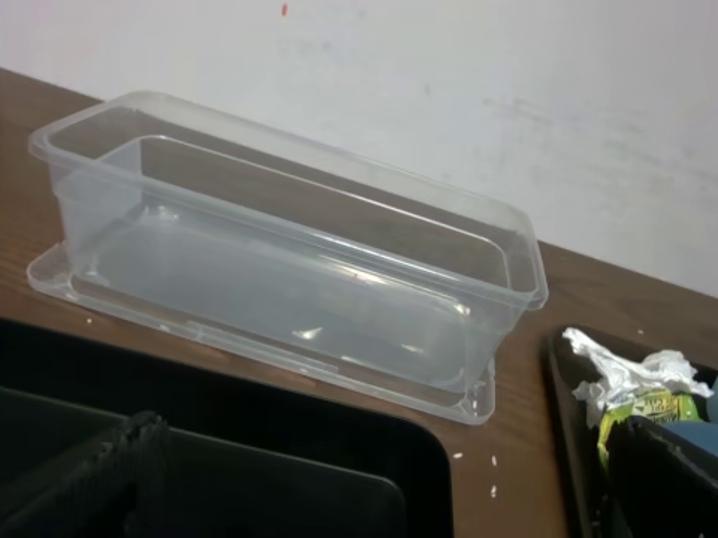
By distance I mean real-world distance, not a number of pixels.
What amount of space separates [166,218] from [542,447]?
11.18 inches

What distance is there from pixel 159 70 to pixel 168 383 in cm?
46.1

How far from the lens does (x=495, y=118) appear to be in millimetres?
552

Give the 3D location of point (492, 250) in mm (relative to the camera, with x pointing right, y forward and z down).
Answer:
(108, 384, -15)

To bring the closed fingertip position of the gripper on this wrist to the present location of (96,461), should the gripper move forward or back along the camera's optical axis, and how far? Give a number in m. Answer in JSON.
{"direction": "back", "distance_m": 0.017}

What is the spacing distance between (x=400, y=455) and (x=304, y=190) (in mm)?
228

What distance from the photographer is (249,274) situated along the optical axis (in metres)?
0.31

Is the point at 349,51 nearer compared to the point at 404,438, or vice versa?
the point at 404,438

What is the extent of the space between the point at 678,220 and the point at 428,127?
332mm

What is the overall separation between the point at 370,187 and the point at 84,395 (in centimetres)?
23.9

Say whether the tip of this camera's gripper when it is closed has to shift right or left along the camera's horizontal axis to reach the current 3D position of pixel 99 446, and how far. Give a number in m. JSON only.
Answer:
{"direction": "left", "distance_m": 0.047}

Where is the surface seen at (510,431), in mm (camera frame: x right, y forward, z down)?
(105, 328, 112)

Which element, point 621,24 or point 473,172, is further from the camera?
point 473,172

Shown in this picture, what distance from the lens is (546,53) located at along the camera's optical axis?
0.51 metres

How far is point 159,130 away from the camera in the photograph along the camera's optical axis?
0.39 meters

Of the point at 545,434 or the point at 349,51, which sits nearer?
the point at 545,434

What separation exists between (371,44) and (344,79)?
0.162ft

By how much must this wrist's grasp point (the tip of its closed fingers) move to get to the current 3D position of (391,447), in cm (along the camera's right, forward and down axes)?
(1.2, 16.7, 6.3)

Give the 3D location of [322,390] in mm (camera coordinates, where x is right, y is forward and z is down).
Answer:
(-23, 317, 79)

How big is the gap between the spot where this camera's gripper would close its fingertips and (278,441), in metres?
0.19

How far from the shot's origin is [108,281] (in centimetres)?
34.0

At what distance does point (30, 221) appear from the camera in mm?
390

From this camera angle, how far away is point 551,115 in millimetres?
540

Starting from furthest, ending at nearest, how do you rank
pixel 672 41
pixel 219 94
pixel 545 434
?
pixel 219 94 > pixel 672 41 > pixel 545 434

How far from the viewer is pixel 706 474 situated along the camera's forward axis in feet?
0.21

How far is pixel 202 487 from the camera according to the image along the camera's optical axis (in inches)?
9.64

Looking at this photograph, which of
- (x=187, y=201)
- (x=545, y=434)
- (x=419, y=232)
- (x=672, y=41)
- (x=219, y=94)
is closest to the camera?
(x=187, y=201)
